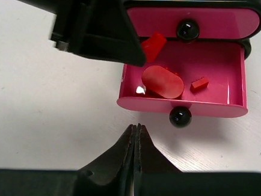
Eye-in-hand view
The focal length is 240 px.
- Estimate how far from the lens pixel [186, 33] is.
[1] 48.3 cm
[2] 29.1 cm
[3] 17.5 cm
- 2
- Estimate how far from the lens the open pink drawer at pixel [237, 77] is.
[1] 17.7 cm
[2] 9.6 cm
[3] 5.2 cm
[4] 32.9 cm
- 4
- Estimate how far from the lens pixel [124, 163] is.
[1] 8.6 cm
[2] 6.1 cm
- 1
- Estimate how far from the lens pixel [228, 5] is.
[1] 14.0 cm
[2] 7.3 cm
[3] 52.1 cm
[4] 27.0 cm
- 4
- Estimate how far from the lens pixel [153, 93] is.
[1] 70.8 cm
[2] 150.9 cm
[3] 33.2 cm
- 3
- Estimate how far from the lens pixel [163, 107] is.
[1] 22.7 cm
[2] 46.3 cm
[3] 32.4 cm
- 3
